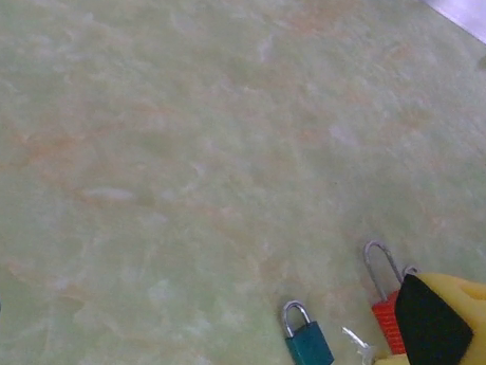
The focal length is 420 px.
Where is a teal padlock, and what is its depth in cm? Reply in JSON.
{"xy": [310, 348], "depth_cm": 24.8}
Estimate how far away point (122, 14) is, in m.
0.31
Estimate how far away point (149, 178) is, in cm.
26.1
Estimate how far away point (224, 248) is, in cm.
26.3
